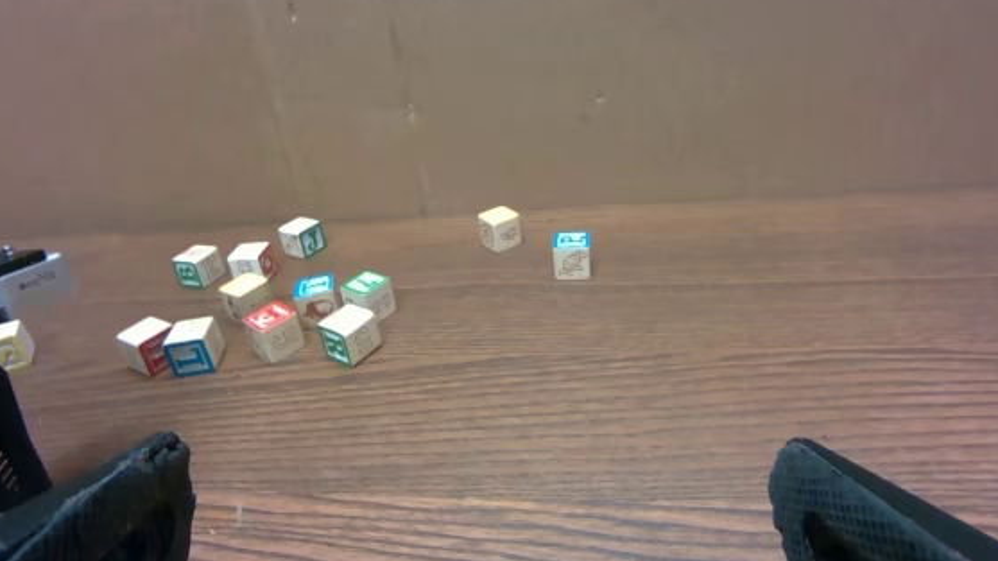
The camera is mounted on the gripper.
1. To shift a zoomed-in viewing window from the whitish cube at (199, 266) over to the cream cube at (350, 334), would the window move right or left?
right
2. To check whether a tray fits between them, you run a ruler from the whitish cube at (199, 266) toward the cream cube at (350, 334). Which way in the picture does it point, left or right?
right
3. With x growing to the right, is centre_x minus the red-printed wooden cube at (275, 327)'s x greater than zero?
yes
